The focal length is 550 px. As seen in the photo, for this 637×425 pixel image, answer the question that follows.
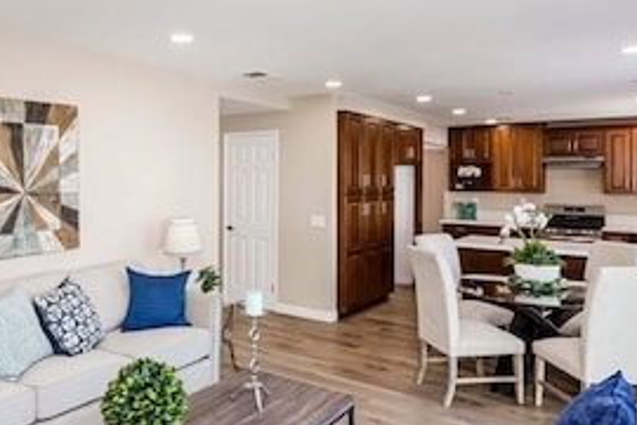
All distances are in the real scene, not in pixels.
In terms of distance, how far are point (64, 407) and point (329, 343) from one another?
282 centimetres

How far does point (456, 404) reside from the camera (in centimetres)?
389

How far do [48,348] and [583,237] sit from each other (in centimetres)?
699

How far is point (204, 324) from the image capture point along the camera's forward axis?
377 centimetres

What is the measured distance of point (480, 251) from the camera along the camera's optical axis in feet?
20.9

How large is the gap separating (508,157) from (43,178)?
6.80 metres

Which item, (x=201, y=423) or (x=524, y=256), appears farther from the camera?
(x=524, y=256)

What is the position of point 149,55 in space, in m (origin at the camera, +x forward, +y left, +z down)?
(3.91, 1.28, -1.17)

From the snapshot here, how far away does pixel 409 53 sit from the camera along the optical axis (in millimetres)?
4093

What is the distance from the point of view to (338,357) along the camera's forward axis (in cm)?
481

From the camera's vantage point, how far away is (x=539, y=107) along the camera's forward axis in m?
7.12

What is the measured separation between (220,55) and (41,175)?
1527mm

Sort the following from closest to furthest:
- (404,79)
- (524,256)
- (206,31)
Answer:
(206,31) → (524,256) → (404,79)

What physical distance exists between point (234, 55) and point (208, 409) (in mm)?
2535

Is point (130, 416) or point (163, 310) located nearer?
point (130, 416)

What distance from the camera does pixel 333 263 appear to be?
587cm

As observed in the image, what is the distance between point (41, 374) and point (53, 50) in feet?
6.78

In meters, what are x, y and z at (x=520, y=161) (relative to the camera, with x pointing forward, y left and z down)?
(8.41, -2.80, -0.78)

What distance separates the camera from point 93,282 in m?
3.51

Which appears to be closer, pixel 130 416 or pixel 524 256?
pixel 130 416

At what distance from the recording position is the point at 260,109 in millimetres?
6081

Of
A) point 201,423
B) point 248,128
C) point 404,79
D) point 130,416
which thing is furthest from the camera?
point 248,128

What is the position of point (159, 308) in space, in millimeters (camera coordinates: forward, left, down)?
(3669, 1106, 631)
